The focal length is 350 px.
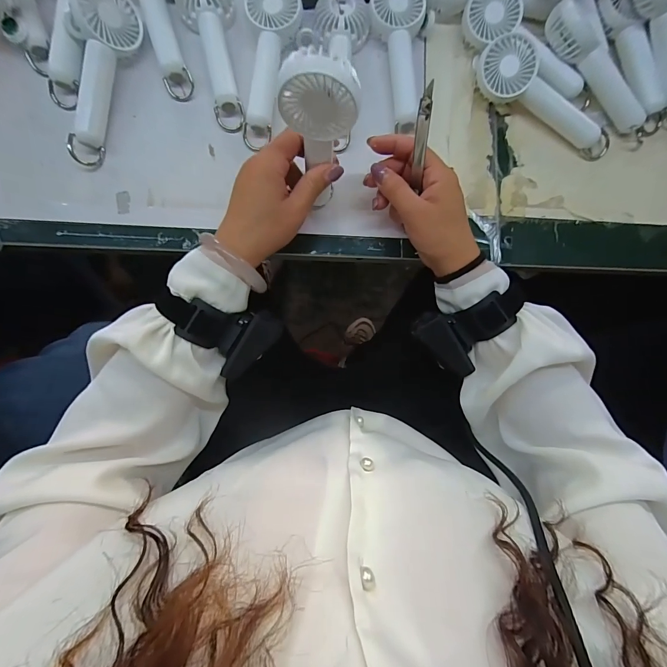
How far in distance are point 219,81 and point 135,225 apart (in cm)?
17.0

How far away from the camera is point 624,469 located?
258 mm

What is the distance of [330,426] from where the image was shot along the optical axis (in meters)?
0.306

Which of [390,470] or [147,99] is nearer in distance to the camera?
[390,470]

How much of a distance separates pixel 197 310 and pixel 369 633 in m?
0.236

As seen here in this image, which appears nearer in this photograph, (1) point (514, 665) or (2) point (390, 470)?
(1) point (514, 665)

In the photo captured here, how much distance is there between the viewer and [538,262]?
1.192ft

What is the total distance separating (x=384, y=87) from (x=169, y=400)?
1.260 ft

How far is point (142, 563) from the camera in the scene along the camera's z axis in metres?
0.183

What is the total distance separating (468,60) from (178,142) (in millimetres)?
326

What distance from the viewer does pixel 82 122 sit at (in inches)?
13.35

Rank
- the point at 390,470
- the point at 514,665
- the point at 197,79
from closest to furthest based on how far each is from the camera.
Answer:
the point at 514,665
the point at 390,470
the point at 197,79

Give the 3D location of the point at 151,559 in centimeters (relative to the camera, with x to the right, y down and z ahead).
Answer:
(-9.3, 11.6, 18.5)

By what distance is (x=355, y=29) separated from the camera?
0.351 metres

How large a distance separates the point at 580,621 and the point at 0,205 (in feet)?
1.816

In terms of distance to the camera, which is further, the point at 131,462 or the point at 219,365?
the point at 219,365

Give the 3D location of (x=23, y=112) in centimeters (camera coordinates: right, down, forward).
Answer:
(-31.6, -22.6, 35.9)

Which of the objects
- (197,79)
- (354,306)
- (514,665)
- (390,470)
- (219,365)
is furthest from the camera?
(354,306)

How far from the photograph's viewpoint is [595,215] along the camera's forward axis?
1.194 ft

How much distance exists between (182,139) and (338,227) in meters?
0.187

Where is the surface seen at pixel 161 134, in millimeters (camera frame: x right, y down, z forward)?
(-180, -209, 364)

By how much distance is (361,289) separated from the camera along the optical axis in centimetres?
112.3

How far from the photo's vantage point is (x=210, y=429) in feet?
1.212
